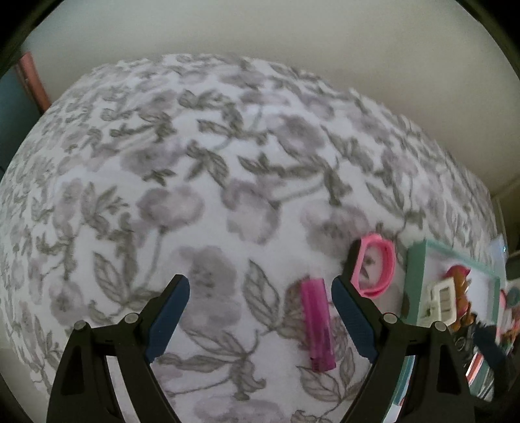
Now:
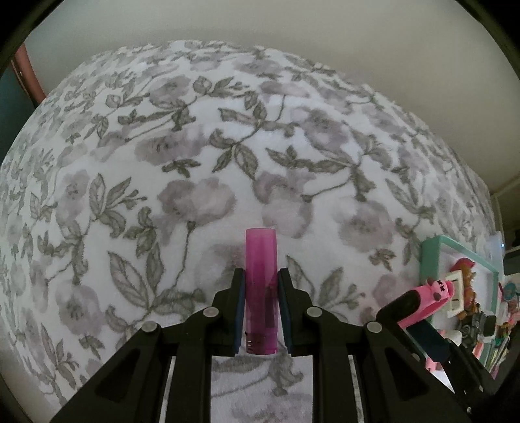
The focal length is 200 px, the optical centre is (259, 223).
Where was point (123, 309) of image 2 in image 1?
[103, 304]
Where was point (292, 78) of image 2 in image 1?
[273, 87]
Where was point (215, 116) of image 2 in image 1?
[194, 128]
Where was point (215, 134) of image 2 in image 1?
[191, 145]
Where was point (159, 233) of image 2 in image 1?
[136, 236]
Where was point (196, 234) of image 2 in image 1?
[167, 238]
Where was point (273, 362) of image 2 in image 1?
[234, 366]
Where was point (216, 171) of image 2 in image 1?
[189, 179]
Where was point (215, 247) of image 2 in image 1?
[183, 250]
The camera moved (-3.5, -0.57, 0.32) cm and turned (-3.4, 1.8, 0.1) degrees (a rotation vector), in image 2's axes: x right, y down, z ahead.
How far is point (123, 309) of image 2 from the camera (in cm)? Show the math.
Same point in image 1: (103, 304)
Lens distortion: too large to triangulate
Depth: about 12.9 cm
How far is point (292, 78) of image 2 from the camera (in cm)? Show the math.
Same point in image 1: (273, 87)
Lens distortion: too large to triangulate
Depth: about 23.8 cm
